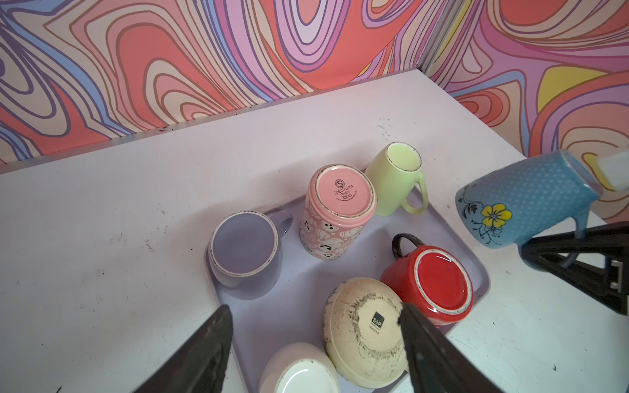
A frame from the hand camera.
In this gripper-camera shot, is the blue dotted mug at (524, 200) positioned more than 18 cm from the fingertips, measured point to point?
Yes.
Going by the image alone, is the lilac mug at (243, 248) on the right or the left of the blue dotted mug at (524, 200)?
Left.
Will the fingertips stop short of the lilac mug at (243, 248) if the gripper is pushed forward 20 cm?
No.
